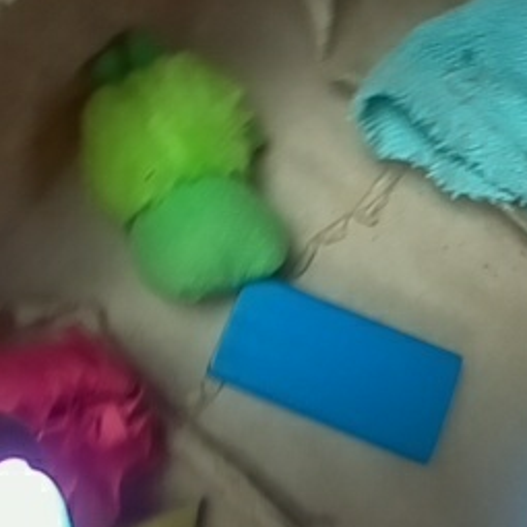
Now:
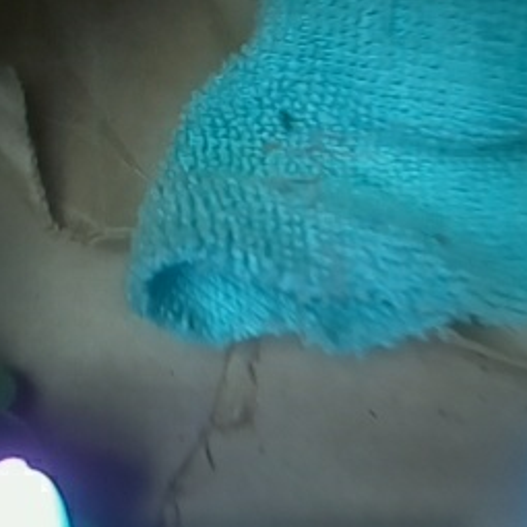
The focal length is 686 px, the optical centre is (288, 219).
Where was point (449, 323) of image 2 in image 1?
[511, 200]
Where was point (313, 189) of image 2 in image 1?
[466, 98]
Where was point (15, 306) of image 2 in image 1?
[273, 103]
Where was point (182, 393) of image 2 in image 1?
[343, 188]
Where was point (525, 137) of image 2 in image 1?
out of view
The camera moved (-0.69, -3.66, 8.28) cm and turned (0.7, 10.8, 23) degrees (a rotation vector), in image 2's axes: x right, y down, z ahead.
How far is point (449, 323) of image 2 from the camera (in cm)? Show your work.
Match in image 1: (511, 200)
Lens distortion: small
Without the rotation = (511, 200) rotated by (-0.7, -10.8, -23) degrees = (356, 152)
Shift in y = 152 - 323 = -171 px
Pixels from centre = 152 - 219 = -67 px
Depth = (focal length * move down - pixels from centre * move ahead) / shift = (686 * (-3.66) - (-67) * 8.28) / (-171) = (-2510.76 - (-554.76)) / (-171) = -1956 / (-171) = 11.4 cm
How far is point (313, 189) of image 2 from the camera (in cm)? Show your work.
Match in image 1: (466, 98)
Lens distortion: small
Without the rotation = (466, 98) rotated by (-0.7, -10.8, -23) degrees = (278, 76)
Shift in y = 76 - 189 = -113 px
Pixels from centre = 76 - 219 = -143 px
Depth = (focal length * move down - pixels from centre * move ahead) / shift = (686 * (-3.66) - (-143) * 8.28) / (-113) = (-2510.76 - (-1184.04)) / (-113) = -1326.72 / (-113) = 11.7 cm
